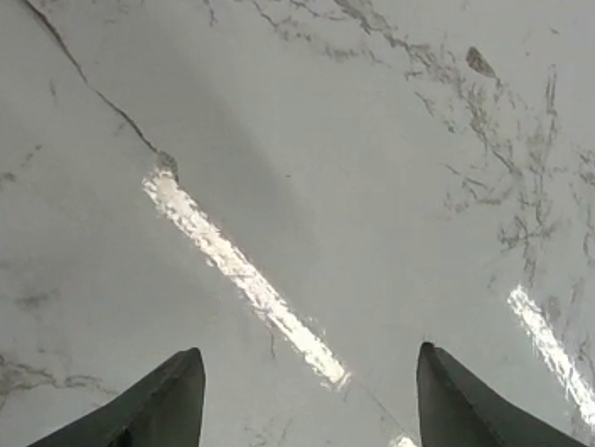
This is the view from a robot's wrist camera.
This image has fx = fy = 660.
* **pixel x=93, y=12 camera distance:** 17.8 cm
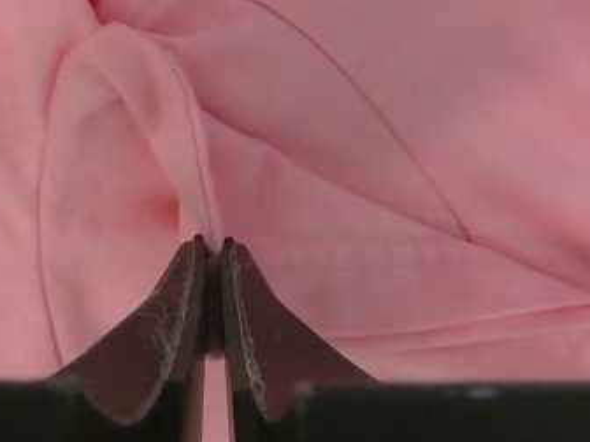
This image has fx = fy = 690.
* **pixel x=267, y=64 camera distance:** 16.4 cm
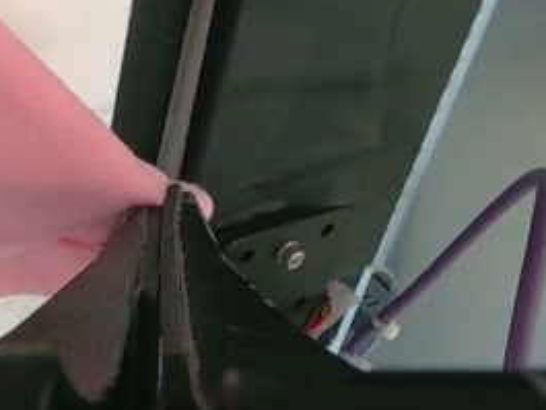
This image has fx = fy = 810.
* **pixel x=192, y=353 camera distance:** 8.1 cm
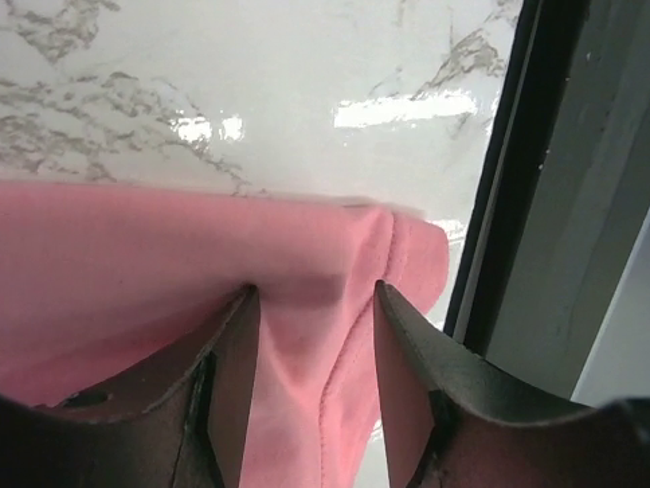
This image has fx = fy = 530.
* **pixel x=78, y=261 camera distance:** 11.4 cm
